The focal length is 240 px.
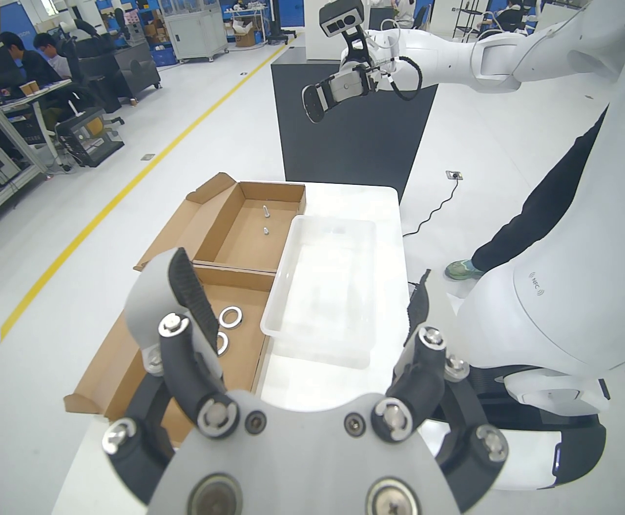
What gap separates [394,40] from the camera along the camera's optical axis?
0.456m

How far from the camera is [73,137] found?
6.954ft

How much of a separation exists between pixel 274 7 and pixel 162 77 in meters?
3.057

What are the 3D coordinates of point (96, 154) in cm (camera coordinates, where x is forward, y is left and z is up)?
(234.2, 220.6, 112.7)

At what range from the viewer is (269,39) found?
533.7 centimetres

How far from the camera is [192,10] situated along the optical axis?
4.262 metres

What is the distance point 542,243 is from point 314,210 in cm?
52.4

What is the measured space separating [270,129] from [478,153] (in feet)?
7.157

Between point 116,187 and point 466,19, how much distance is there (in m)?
7.004

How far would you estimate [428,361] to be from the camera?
3.04 inches

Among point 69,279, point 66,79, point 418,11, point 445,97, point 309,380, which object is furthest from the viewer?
point 418,11

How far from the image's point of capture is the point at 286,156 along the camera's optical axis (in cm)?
136.3

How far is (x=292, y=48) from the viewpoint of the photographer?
1.180m

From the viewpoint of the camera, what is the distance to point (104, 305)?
1.358 meters

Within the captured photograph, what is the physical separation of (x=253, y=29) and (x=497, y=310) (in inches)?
295.53

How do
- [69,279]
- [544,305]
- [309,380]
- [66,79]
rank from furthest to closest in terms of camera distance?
[66,79]
[69,279]
[309,380]
[544,305]

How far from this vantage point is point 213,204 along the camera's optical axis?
73.7cm

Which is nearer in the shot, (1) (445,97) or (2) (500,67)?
(2) (500,67)

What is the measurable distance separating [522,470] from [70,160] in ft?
13.142

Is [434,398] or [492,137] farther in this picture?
[492,137]

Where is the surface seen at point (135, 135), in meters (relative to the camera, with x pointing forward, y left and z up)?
(2.735, 2.067, 1.530)

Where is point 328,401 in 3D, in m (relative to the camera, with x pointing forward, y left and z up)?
(0.413, -0.043, -0.252)

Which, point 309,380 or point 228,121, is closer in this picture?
point 309,380
